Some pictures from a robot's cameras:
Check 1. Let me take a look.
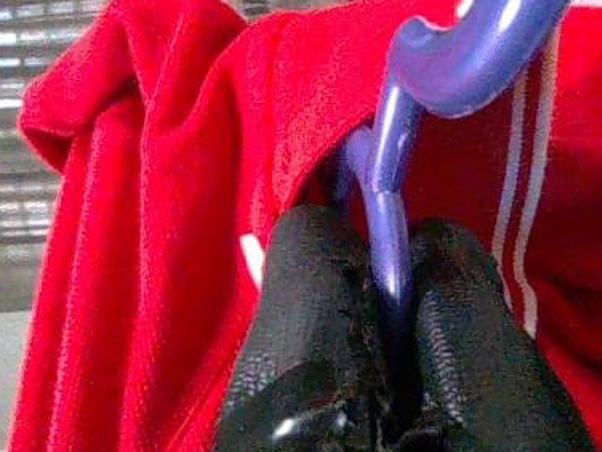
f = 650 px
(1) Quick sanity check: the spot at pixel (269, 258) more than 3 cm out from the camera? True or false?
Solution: True.
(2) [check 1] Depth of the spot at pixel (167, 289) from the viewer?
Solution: Around 11.9 cm.
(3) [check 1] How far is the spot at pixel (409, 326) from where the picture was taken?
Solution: Around 7.1 cm.
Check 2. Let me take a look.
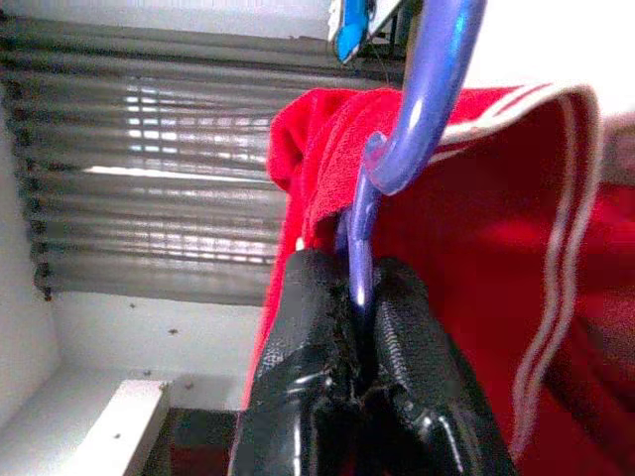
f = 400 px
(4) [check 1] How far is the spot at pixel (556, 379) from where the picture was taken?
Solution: Around 6.4 cm.
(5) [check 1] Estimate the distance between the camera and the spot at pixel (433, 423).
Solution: Around 6.0 cm.
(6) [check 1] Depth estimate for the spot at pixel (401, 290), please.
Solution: Around 7.2 cm.
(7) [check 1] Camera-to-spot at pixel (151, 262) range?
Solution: Around 12.3 cm.
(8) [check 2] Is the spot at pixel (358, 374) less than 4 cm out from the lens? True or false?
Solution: False.
